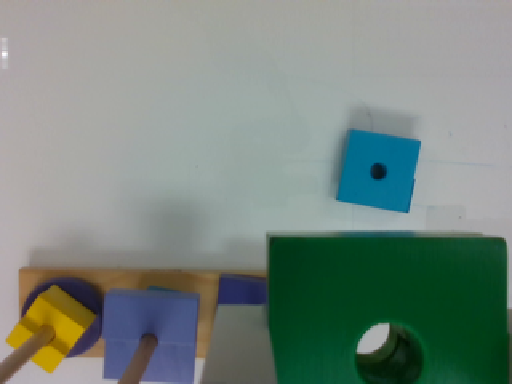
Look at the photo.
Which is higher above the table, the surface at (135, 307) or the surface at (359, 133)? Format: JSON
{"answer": "surface at (135, 307)"}
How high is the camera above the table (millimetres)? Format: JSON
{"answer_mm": 493}
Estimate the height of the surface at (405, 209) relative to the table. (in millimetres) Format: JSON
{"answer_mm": 21}
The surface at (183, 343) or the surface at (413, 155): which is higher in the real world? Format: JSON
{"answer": "surface at (183, 343)"}
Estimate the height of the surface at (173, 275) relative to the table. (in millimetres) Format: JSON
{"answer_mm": 18}
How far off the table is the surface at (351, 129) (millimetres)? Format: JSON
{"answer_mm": 25}
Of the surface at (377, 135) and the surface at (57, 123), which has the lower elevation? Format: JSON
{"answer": "surface at (57, 123)"}
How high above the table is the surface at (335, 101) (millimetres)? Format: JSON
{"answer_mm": 0}
